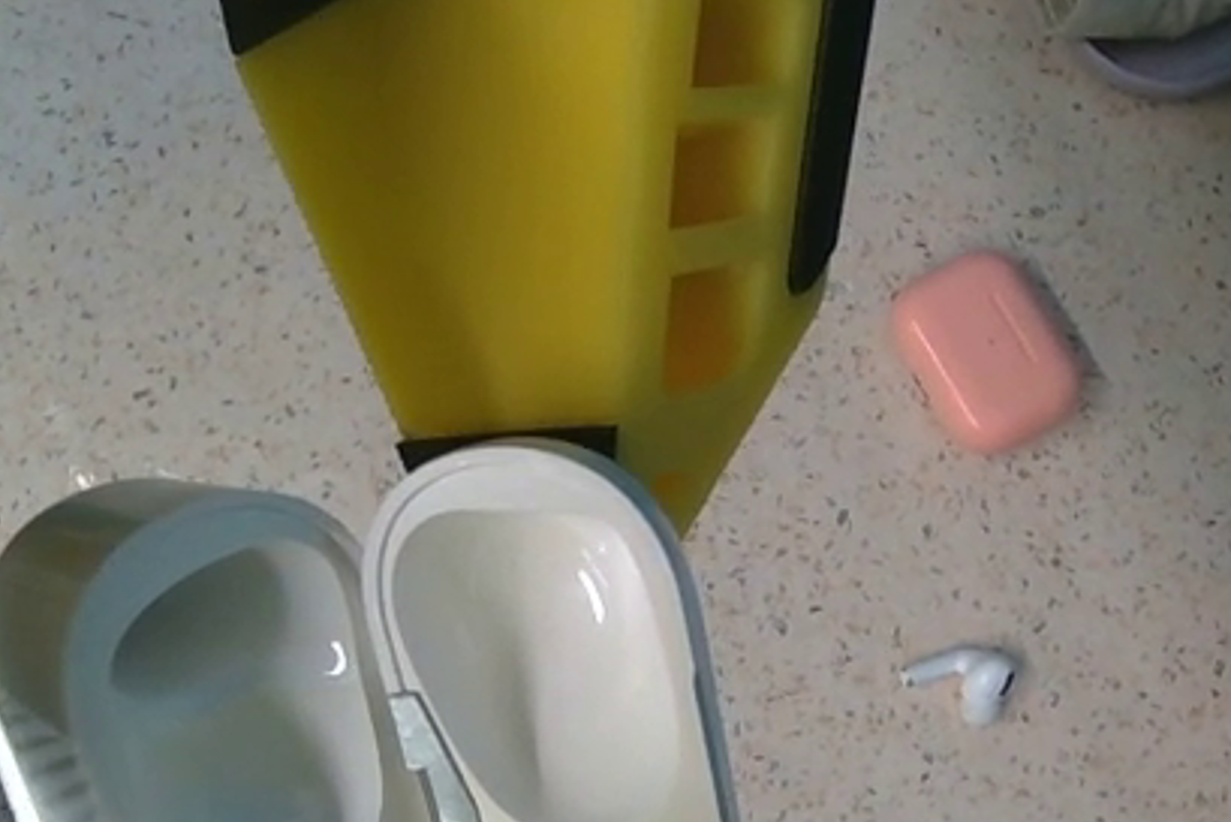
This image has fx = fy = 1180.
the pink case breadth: 4 cm
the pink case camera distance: 35 cm
